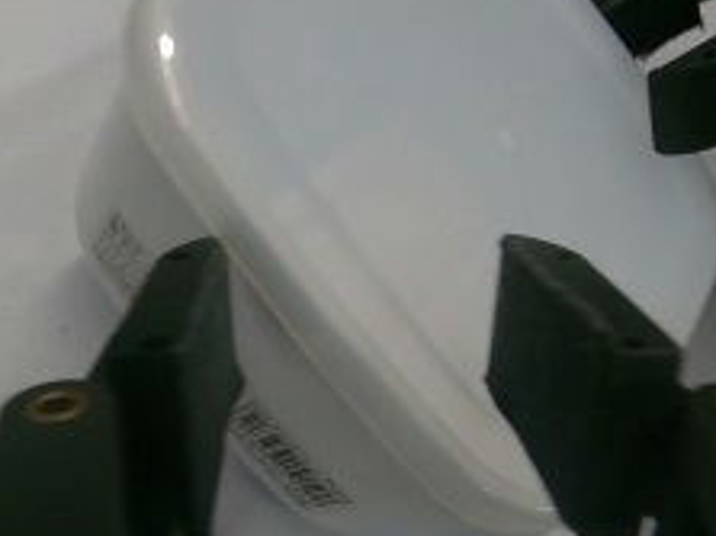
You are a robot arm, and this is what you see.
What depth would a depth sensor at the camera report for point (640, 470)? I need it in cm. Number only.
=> 8
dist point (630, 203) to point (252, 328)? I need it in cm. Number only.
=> 11
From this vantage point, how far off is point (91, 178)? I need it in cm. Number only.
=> 13
